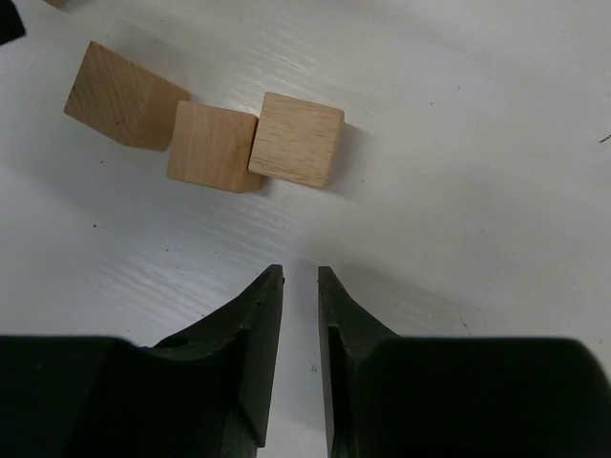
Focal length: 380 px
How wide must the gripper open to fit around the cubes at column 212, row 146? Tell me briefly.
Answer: For the cubes at column 212, row 146, the width is 30 millimetres.
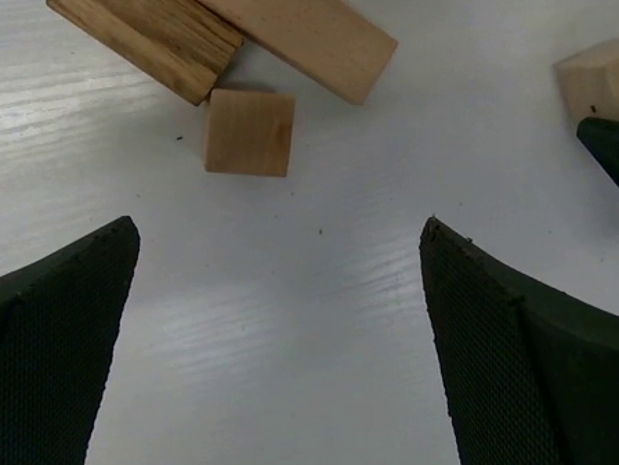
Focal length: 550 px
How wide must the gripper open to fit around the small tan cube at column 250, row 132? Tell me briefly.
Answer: For the small tan cube at column 250, row 132, the width is 30 millimetres.
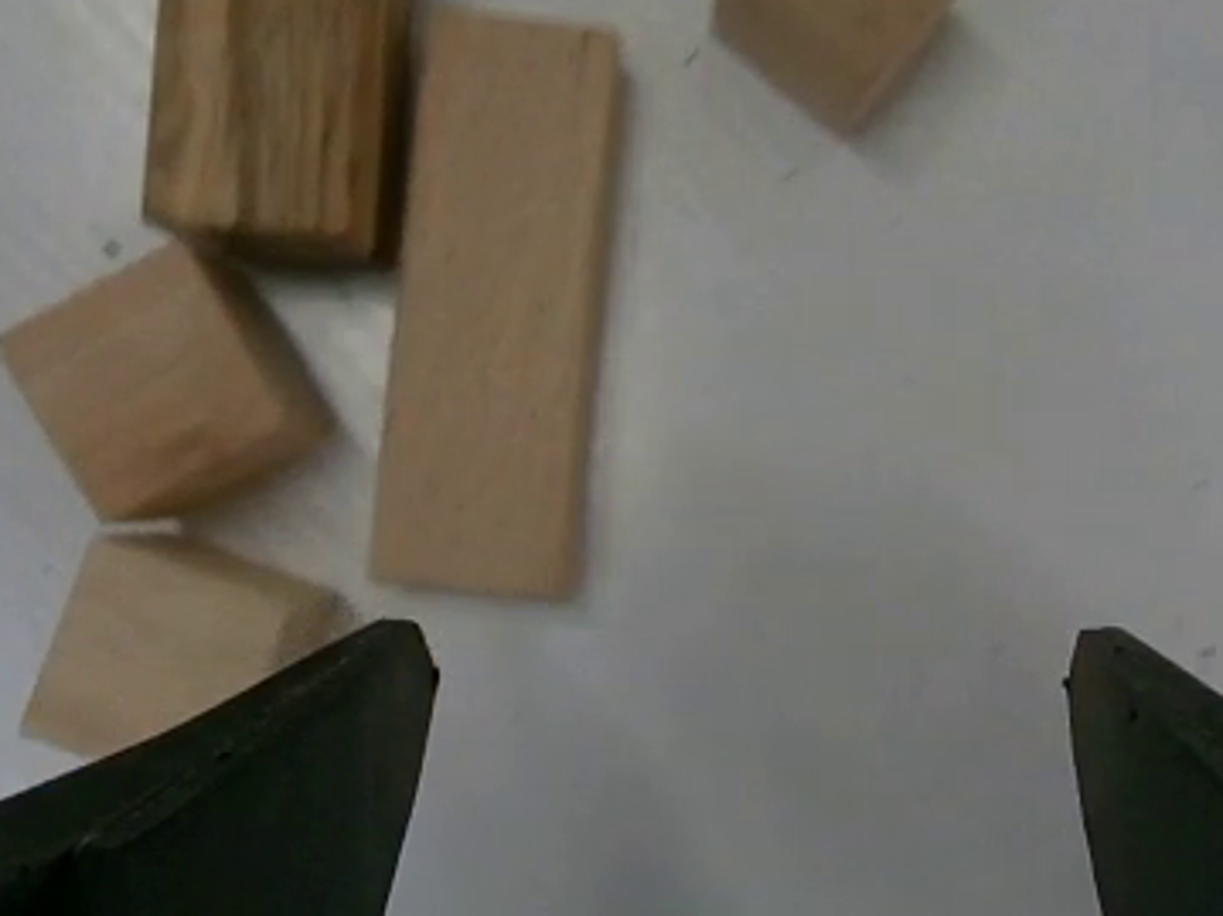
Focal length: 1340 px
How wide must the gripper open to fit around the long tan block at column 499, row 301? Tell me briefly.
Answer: For the long tan block at column 499, row 301, the width is 31 millimetres.
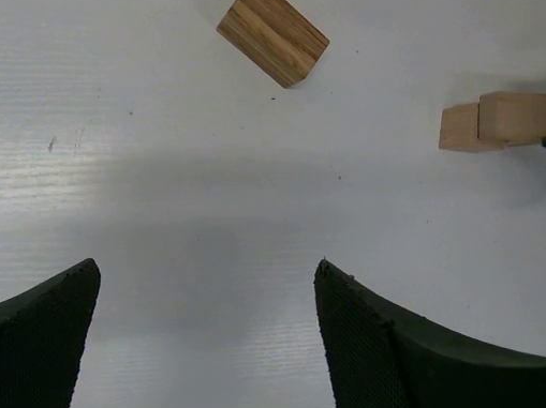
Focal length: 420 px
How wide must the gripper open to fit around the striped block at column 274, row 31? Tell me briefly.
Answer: For the striped block at column 274, row 31, the width is 39 millimetres.
